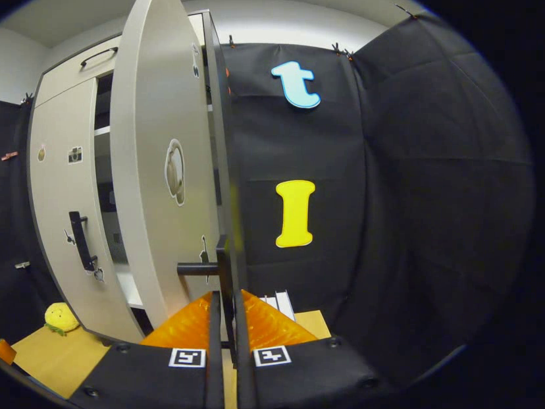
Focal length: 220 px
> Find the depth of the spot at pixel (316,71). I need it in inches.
The camera is 28.8 in from the spot at pixel (316,71).
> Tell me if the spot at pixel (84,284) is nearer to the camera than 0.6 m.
Yes.
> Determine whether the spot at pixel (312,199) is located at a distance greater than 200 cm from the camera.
No.
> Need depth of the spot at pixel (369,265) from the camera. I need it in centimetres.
I'd say 92.3 cm.
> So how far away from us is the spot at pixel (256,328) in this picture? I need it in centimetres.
Around 8.8 cm.
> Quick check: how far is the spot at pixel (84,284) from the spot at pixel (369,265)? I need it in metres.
About 1.116 m.
